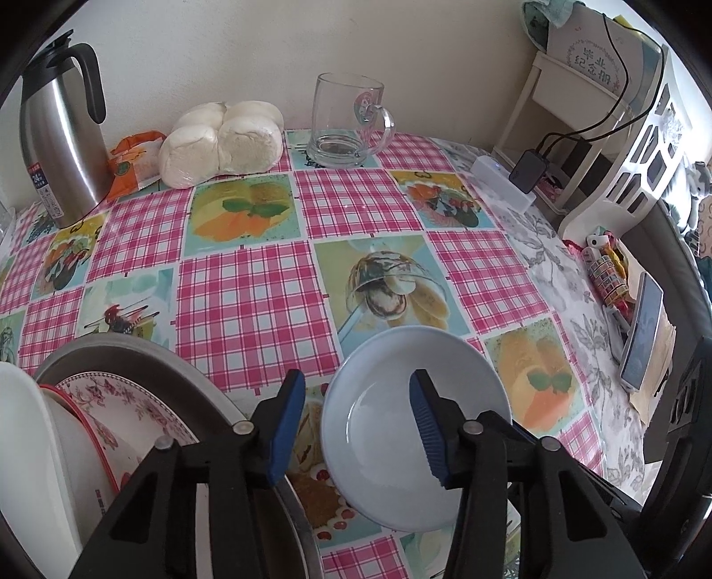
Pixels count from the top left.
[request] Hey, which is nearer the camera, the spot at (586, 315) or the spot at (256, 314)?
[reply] The spot at (256, 314)
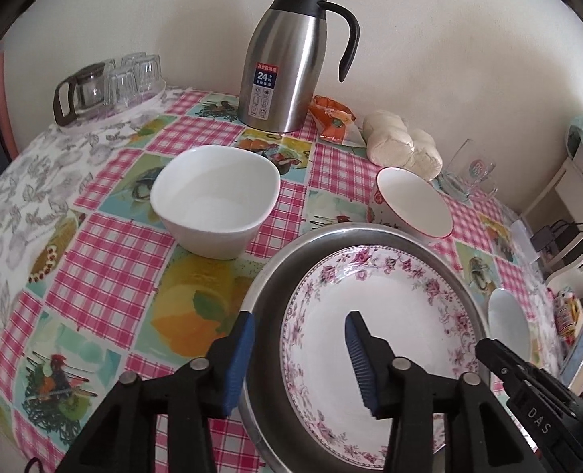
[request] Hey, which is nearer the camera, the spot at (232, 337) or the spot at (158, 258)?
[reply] The spot at (232, 337)
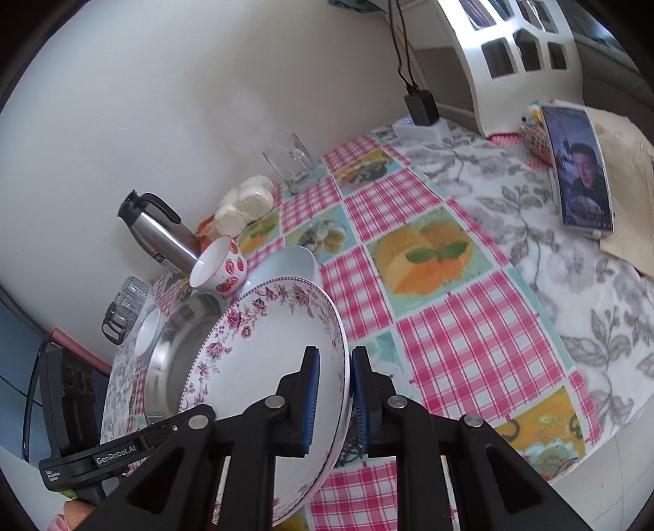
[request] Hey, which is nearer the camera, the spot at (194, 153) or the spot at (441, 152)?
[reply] The spot at (441, 152)
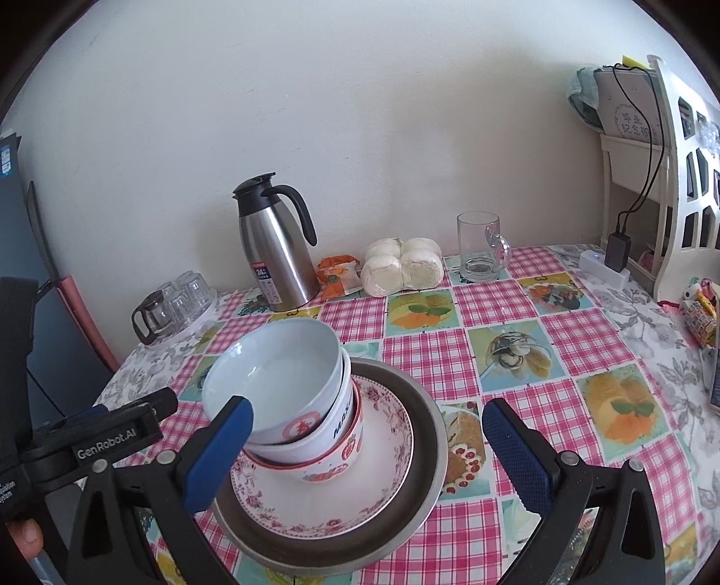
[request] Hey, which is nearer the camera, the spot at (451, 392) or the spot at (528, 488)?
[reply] The spot at (528, 488)
